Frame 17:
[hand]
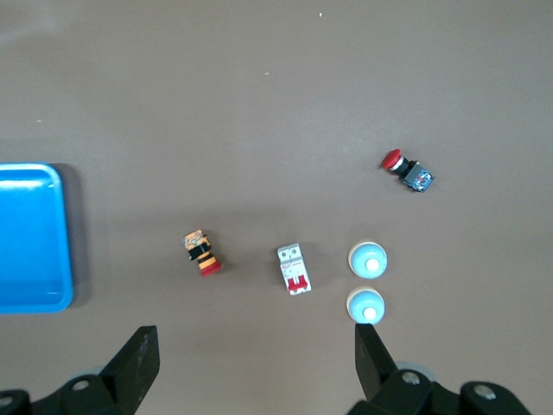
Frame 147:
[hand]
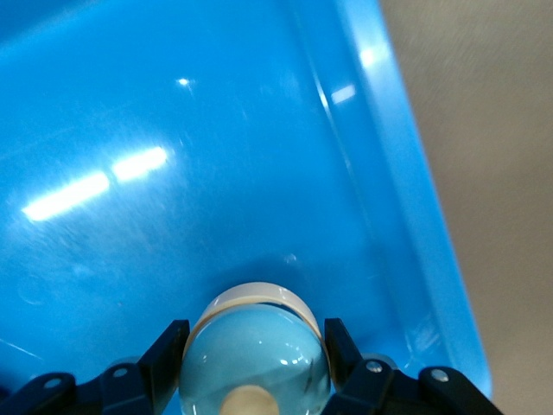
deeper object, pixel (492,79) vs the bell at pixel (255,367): pixel (492,79)
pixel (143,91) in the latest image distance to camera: 5.8 inches
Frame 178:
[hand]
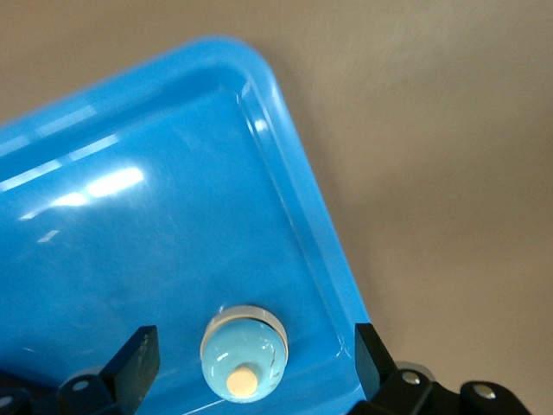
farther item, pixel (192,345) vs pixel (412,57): pixel (192,345)
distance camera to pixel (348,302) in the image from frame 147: 6.6 inches
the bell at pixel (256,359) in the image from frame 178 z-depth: 8.8 inches
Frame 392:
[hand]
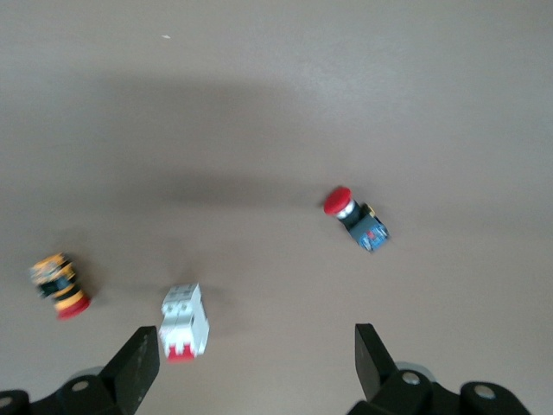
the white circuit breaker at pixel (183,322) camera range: 15.2 inches
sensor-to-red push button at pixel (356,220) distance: 14.9 inches
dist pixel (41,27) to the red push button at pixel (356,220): 15.0 inches
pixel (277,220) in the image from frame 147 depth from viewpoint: 6.3 inches
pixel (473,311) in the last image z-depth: 17.8 inches
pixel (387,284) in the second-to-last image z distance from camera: 10.0 inches
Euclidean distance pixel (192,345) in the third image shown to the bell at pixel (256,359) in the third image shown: 2.4 inches
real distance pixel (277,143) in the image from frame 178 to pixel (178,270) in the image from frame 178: 4.7 inches
